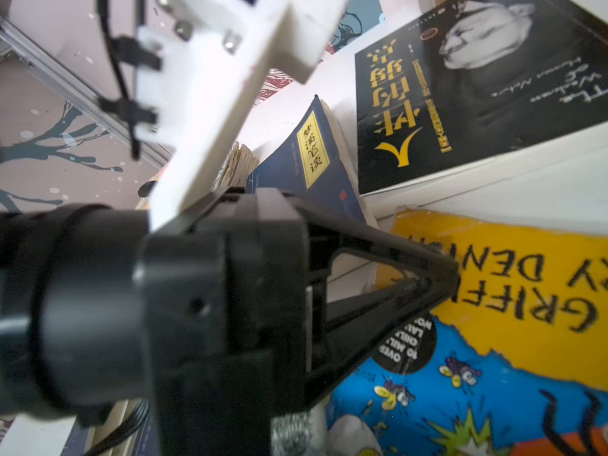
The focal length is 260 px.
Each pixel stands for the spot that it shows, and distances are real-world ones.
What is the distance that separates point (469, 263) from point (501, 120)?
3.19 inches

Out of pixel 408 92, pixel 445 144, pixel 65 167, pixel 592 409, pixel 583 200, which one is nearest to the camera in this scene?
pixel 592 409

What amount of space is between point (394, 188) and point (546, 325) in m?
0.096

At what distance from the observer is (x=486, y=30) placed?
0.180 meters

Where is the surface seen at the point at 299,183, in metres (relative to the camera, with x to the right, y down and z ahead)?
(-0.004, -0.036, 0.225)

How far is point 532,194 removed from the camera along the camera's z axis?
12.3 centimetres

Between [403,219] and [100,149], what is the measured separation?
749mm

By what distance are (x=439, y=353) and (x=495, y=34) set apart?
7.80 inches

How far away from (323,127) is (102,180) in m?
0.627

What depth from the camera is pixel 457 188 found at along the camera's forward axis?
0.482ft

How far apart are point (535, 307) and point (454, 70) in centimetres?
15.8

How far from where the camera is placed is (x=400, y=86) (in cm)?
20.8

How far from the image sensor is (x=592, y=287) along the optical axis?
0.292 ft

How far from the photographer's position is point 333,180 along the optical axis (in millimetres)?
196

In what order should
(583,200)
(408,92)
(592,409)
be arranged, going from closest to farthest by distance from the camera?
(592,409)
(583,200)
(408,92)

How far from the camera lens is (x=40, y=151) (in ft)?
1.752

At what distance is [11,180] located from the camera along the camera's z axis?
0.496 meters

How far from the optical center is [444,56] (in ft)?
0.639

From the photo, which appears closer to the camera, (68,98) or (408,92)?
(408,92)

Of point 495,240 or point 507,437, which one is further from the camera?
point 495,240

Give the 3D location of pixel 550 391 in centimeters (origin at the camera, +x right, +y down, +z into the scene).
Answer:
(8.1, 5.0, 8.5)

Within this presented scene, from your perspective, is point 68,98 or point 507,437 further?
point 68,98

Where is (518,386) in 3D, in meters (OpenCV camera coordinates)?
(0.075, 0.052, 0.090)
